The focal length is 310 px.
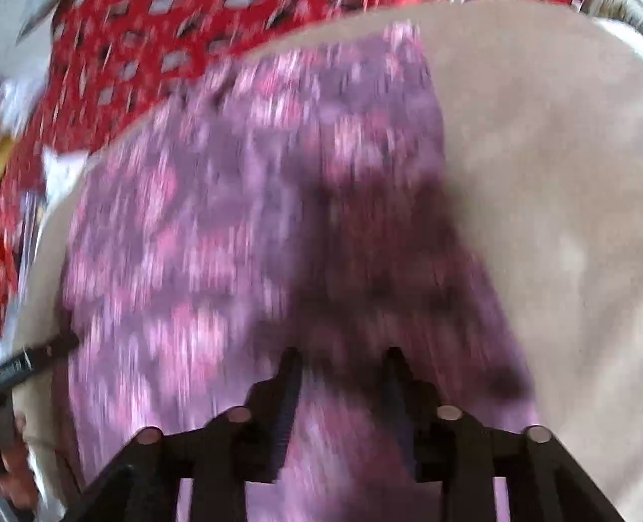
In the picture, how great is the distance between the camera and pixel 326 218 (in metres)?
0.150

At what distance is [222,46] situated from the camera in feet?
1.072

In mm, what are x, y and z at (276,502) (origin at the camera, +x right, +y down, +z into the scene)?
(-22, 106, 105)

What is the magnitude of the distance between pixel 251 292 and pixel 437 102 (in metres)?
0.146

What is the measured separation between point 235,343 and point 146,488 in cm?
9.8

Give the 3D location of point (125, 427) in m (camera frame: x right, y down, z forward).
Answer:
(-0.135, 0.110, 0.156)

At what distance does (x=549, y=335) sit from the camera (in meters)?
0.095

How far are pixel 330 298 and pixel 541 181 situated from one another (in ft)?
0.373

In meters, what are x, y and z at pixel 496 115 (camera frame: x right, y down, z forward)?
(0.093, -0.080, 0.134)

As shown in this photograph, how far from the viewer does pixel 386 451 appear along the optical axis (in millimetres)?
101

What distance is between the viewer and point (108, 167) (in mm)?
306

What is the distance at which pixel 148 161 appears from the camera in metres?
0.249

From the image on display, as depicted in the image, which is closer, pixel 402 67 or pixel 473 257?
pixel 473 257

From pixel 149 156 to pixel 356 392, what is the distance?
27.0 centimetres

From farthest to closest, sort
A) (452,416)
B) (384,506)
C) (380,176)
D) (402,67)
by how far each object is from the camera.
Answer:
(402,67) → (380,176) → (384,506) → (452,416)

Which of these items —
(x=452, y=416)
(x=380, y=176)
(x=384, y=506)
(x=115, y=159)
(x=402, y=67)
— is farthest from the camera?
(x=115, y=159)

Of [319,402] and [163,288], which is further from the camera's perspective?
[163,288]

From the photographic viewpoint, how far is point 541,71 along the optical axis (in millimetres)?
129

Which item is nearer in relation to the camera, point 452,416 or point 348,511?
point 452,416

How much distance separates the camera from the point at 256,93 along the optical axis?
21.3 cm

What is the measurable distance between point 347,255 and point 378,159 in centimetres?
5.2

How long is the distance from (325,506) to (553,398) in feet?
0.336

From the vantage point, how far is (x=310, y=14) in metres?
0.284
